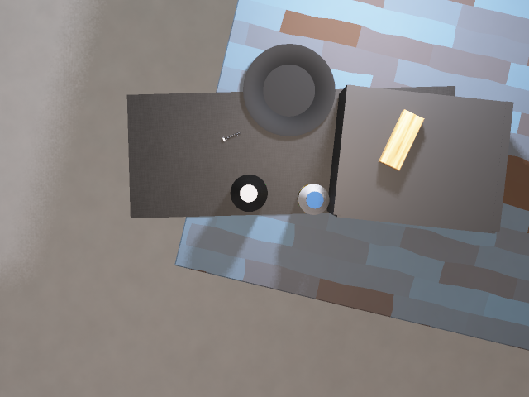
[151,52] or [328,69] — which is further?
[151,52]

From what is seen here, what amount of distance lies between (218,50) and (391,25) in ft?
3.271

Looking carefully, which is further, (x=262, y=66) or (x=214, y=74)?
(x=214, y=74)

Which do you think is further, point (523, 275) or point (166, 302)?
point (166, 302)

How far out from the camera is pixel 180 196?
95.66 inches

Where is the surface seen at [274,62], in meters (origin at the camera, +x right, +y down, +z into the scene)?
(0.019, -0.249, 2.417)

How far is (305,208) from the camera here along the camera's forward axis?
91.06 inches

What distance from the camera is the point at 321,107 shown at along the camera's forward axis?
2.416m

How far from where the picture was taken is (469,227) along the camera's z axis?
219.1 cm

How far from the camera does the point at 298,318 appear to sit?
337.0 cm

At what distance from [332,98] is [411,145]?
0.295 metres

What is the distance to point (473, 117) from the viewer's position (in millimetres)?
2189

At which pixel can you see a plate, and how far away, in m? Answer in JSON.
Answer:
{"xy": [288, 89], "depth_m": 2.423}

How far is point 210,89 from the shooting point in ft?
11.026

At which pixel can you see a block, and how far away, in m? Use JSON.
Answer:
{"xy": [401, 140], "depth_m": 2.159}

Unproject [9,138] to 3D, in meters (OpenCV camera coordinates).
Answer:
(-0.650, -0.153, 3.363)

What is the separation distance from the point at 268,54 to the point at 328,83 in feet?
0.402

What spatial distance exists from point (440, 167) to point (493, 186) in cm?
9.3

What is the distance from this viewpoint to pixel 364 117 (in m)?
2.189
